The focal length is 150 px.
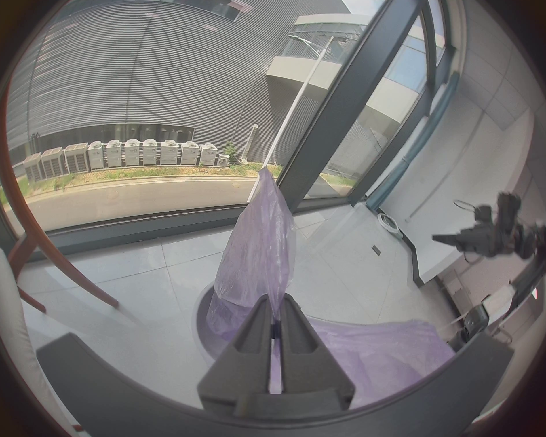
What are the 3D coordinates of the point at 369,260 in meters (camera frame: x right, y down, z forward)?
(0.838, 0.365, 1.146)

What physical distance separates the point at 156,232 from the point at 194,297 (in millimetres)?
294

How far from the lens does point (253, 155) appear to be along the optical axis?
63.9 cm

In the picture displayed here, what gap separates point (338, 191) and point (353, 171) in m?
0.282

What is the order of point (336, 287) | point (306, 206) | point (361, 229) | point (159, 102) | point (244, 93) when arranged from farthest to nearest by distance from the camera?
point (361, 229), point (306, 206), point (336, 287), point (244, 93), point (159, 102)

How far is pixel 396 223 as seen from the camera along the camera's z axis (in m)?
2.217

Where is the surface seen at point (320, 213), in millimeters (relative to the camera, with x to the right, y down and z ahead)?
(433, -45, 1322)

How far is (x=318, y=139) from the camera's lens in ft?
2.113

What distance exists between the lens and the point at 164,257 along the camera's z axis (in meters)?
0.488

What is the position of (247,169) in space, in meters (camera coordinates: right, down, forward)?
(-0.119, -0.231, 0.684)

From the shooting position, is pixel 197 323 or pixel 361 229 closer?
pixel 197 323

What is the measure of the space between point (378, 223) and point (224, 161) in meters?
2.399

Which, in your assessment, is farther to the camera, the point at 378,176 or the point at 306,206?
the point at 378,176

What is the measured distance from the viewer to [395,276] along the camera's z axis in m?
1.173

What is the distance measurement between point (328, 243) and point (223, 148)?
908 mm

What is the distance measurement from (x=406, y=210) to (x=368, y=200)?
77.9cm

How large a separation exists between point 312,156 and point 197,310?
0.735 m

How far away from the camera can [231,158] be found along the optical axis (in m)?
0.589

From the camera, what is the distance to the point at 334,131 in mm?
581

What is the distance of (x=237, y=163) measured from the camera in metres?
0.624

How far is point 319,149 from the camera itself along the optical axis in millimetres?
653

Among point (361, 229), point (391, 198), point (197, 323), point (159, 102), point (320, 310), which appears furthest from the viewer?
point (391, 198)

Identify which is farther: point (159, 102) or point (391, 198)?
point (391, 198)
